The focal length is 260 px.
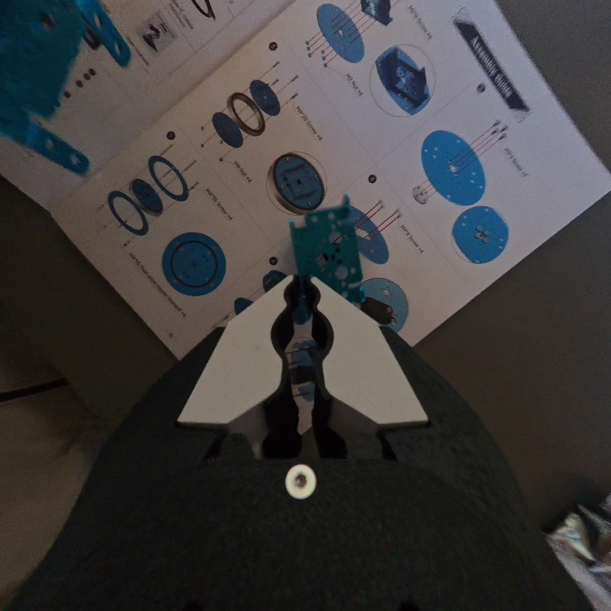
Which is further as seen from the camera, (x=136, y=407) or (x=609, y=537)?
(x=609, y=537)

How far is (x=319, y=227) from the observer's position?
14.0 centimetres

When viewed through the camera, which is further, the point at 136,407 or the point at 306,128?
the point at 306,128

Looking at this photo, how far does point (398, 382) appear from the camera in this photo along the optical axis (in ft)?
0.243

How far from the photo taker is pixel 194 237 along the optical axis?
0.528 ft

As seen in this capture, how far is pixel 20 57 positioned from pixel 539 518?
0.357m

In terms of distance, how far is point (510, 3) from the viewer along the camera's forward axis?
0.153 meters

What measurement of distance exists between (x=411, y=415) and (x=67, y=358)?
207 mm

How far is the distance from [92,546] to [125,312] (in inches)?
5.95

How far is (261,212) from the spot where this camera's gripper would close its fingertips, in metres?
0.051

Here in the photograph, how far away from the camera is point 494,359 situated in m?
0.170

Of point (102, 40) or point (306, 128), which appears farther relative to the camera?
point (306, 128)

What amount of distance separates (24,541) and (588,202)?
38.1 cm

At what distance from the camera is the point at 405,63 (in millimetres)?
155

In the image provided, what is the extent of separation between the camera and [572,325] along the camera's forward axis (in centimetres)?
16.9

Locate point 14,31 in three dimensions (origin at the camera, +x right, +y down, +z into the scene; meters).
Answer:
(-0.096, -0.091, 0.085)

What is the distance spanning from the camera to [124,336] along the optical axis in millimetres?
166

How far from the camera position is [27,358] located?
16.6cm

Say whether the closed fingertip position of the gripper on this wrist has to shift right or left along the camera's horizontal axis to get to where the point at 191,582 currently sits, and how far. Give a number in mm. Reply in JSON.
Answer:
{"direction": "left", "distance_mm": 16}

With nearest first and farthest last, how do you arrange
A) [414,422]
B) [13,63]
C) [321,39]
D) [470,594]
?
[470,594] → [414,422] → [13,63] → [321,39]

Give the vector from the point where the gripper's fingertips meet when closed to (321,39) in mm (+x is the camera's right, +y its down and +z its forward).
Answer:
(10, -143, 0)

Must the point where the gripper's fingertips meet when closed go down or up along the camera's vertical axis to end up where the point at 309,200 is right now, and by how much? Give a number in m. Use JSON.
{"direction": "up", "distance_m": 0.051}

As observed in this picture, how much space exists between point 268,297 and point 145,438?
66 millimetres

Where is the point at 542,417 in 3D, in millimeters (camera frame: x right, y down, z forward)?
(160, 76, 174)

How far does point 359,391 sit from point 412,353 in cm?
2.5

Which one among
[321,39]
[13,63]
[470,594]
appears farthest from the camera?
[321,39]

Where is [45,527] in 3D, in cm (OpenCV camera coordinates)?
(-14.5, 12.4, 14.4)
